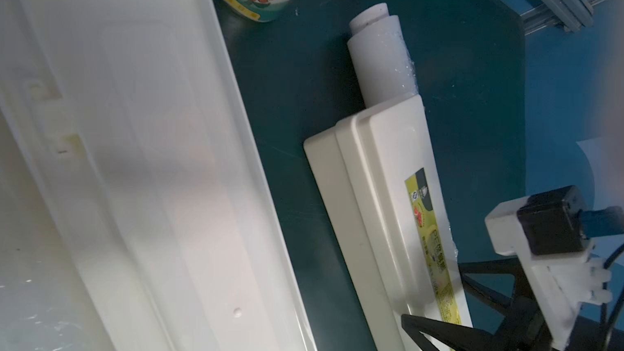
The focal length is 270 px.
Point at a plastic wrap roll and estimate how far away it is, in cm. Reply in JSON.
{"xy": [383, 66], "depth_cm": 25.9}
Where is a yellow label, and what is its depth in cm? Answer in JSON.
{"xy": [230, 1], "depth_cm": 21.6}
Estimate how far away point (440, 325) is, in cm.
22.3
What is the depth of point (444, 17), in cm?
40.2
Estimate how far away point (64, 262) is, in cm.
16.7
